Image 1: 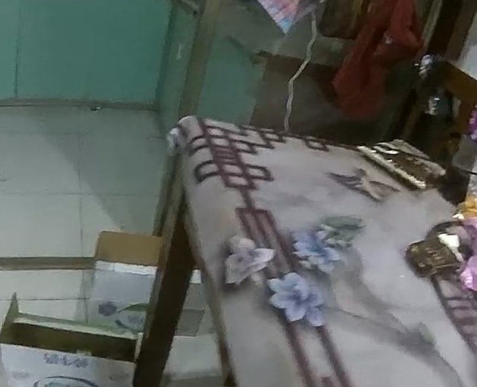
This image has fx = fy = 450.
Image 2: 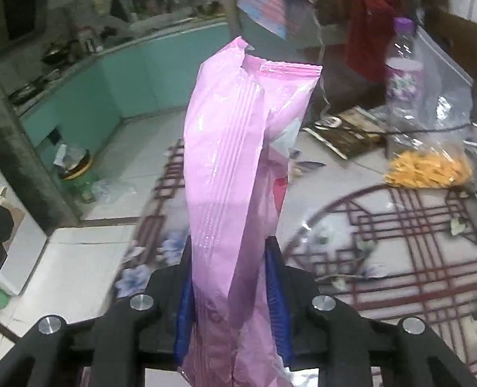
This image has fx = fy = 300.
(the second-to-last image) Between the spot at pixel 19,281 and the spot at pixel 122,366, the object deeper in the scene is the spot at pixel 19,281.
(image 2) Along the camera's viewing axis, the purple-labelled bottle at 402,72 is 1.3 feet out.
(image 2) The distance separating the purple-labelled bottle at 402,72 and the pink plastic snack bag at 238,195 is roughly 1.4 feet.
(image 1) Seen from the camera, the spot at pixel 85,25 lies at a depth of 7.3 feet.
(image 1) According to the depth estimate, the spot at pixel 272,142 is 2.3 feet from the camera.
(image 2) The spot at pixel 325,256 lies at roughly 1.3 feet from the camera.
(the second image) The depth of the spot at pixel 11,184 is 5.0 feet.
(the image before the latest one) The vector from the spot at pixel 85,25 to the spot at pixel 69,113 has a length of 1.7 feet.
